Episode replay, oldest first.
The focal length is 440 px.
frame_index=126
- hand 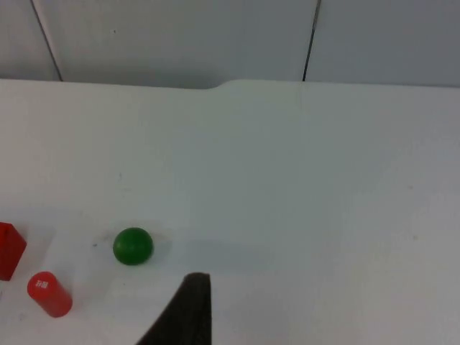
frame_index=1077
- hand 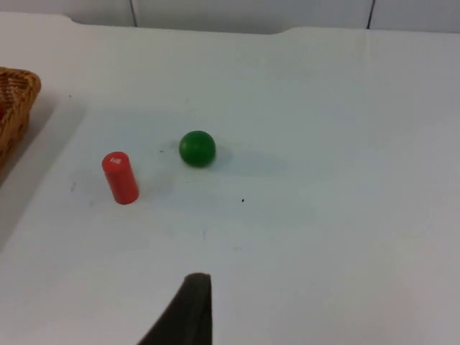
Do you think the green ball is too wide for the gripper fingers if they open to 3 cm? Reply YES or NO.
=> YES
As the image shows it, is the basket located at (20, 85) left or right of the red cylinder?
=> left
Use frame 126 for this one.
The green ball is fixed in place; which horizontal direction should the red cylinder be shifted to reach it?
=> right
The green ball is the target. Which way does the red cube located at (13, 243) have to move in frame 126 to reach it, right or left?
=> right
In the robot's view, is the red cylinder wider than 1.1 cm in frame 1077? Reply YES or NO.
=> YES
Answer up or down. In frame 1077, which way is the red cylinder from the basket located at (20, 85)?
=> down
